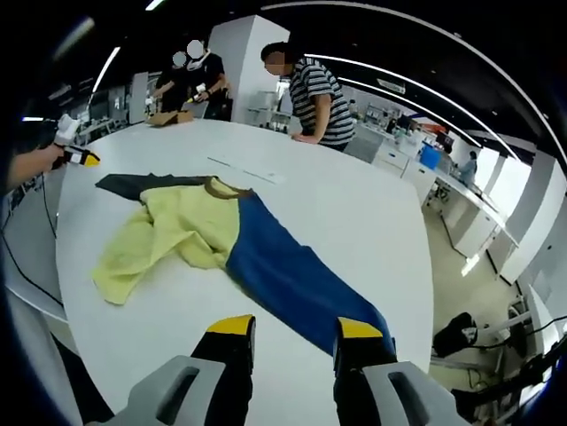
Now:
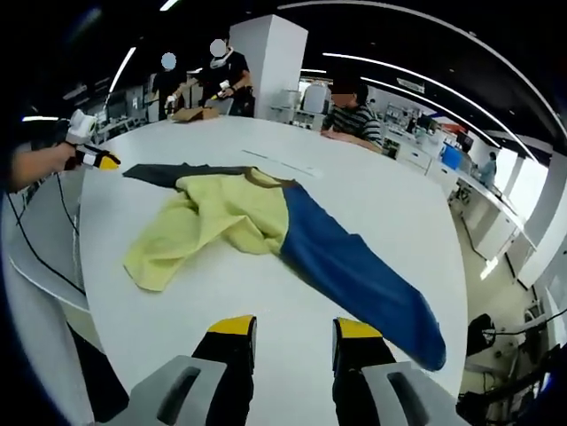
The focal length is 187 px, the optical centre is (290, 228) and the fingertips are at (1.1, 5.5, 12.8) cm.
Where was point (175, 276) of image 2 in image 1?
[134, 290]
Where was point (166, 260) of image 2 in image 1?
[125, 275]
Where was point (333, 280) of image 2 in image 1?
[276, 296]
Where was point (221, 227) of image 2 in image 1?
[172, 243]
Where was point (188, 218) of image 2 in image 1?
[148, 232]
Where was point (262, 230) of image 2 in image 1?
[211, 244]
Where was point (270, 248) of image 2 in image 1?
[217, 262]
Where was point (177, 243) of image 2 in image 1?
[137, 257]
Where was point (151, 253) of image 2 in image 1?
[113, 269]
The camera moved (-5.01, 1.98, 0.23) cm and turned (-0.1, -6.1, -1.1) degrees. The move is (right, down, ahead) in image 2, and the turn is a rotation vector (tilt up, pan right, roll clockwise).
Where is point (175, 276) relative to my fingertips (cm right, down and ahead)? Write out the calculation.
Same point in image 1: (134, 290)
Lens distortion: too large to triangulate
Estimated depth ≈ 20.4 cm
Right of the camera ≈ -14.9 cm
Down from the camera ≈ 6.3 cm
From the fingertips = (right, down, depth) - fingertips = (-14.9, 6.3, 20.4) - (1.1, 5.5, 12.8) = (-16.0, 0.8, 7.6) cm
Between the fingers? no
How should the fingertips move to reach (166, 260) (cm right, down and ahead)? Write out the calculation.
Same point in image 1: (125, 275)
Lens distortion: too large to triangulate
Estimated depth ≈ 20.0 cm
Right of the camera ≈ -16.0 cm
Down from the camera ≈ 4.1 cm
From the fingertips = (right, down, depth) - fingertips = (-16.0, 4.1, 20.0) - (1.1, 5.5, 12.8) = (-17.1, -1.4, 7.2) cm
Between the fingers? no
